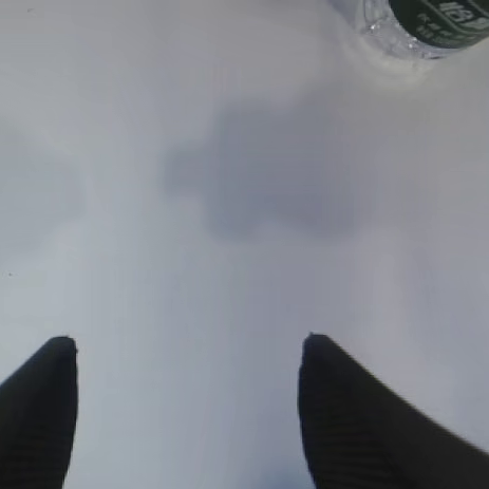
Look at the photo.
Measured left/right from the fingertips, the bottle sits 0.10m right.
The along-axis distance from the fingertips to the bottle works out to 0.14m.
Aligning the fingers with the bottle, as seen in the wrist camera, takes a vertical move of 0.08m up.
